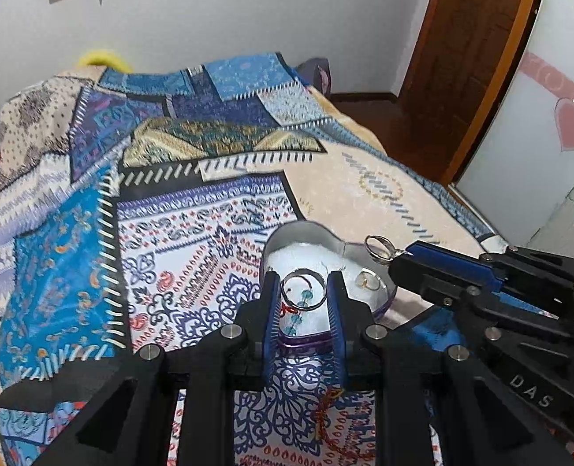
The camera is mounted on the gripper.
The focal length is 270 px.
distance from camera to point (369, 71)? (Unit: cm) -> 164.1 cm
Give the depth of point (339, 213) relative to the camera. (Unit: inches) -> 10.2 in
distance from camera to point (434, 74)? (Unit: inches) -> 57.7 in
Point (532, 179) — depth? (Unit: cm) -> 73.2 cm
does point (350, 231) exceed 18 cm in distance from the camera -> yes
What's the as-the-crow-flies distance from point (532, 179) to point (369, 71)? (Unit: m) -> 1.388 m
